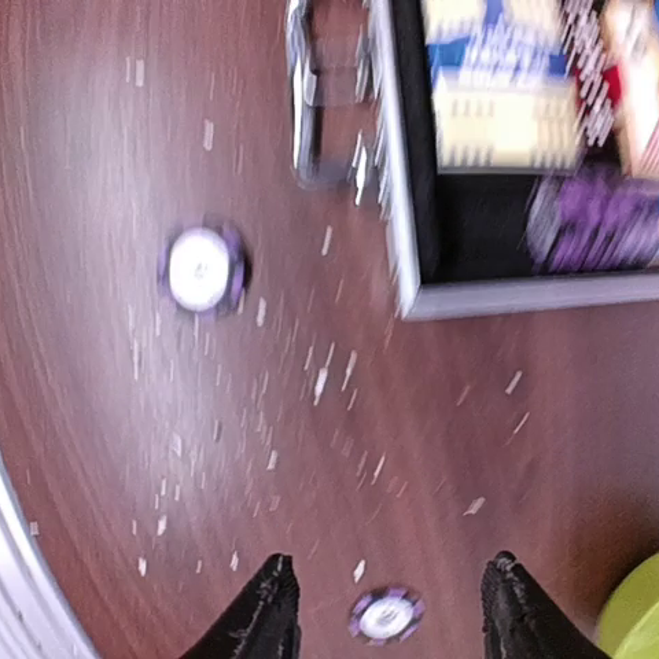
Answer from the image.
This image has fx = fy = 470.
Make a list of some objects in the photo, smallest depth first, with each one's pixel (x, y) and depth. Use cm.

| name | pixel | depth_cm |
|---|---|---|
| blue and white box | [504, 88] | 17.7 |
| small round white button | [199, 260] | 18.7 |
| purple round container | [202, 268] | 18.7 |
| purple round container | [385, 615] | 22.3 |
| small round white button | [386, 618] | 22.4 |

